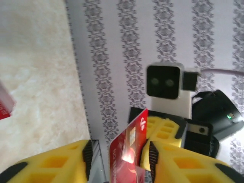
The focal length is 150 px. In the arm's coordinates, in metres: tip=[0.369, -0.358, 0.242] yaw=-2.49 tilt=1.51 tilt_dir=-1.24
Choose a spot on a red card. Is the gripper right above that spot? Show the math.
Red card: at (127, 152)
Going straight down, the gripper lands at: (120, 147)
Offset right in the image ~ 0.002 m
Offset up in the image ~ -0.002 m
Image right, in the arm's axes = (cos(yaw), sin(yaw)) = (cos(-2.49), sin(-2.49)) = (-0.795, -0.606)
Image up, in the arm's axes = (-sin(yaw), cos(yaw)) = (0.606, -0.795)
Move = offset right * image right + offset up * image up = 0.002 * (-0.795, -0.606) + (-0.002) * (0.606, -0.795) = (-0.003, 0.000) m
Goal = tip + move = (0.369, -0.358) + (-0.003, 0.000) = (0.366, -0.358) m
Distance to move = sqrt((-0.003)**2 + 0.000**2) = 0.003 m
Lined up (within 0.02 m)? 0.003 < 0.02, so yes
